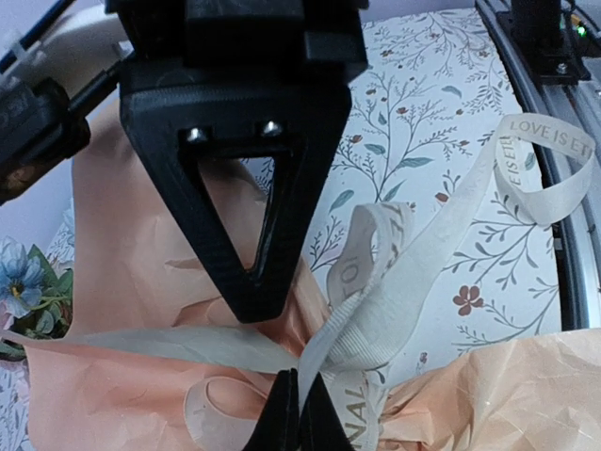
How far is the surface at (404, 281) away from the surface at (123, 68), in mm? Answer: Roughly 179mm in a straight line.
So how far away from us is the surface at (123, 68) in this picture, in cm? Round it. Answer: That's 7cm.
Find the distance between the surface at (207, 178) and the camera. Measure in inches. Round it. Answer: Roughly 5in.
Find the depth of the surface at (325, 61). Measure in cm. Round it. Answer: The camera is 7cm from the surface at (325, 61).
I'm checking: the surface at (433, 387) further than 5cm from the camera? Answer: yep
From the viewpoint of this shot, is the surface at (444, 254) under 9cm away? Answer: nope
